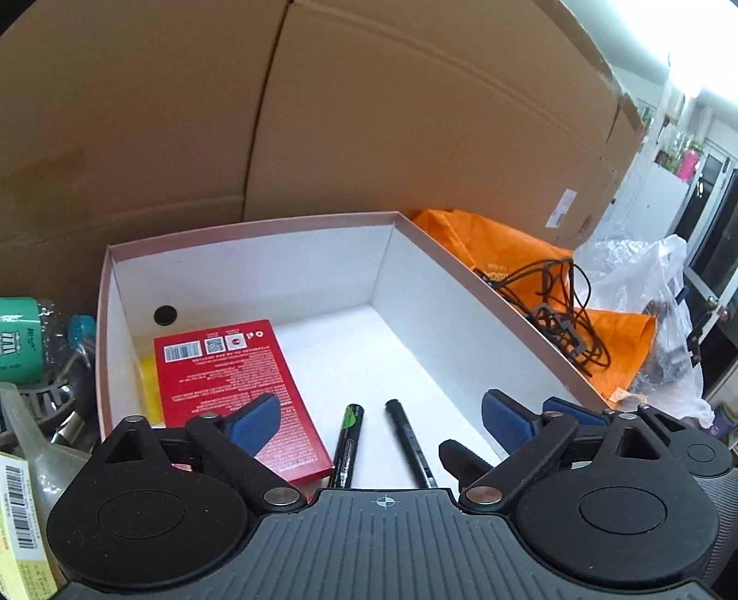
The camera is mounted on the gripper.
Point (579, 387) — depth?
8.3 inches.
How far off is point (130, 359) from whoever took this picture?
Roughly 8.0 inches from the viewpoint.
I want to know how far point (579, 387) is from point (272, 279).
Roughly 10.3 inches.
